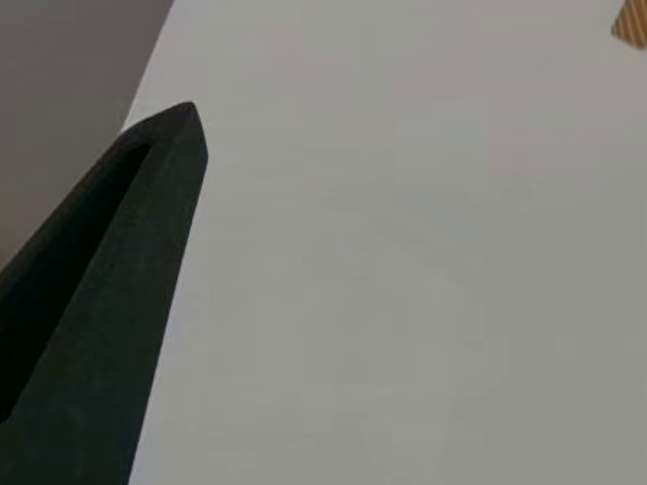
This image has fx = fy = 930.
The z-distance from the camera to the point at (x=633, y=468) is 315 mm.
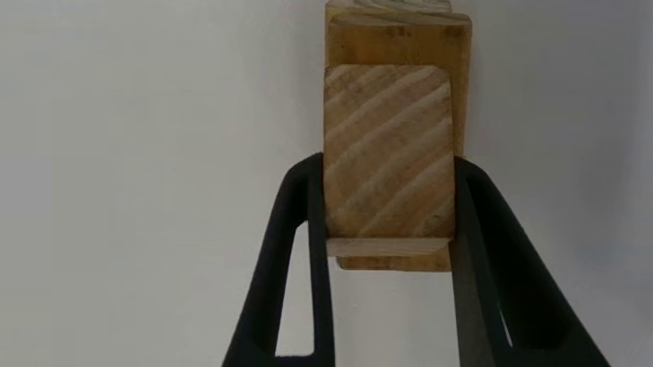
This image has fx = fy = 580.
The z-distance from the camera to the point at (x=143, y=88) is 178 mm.
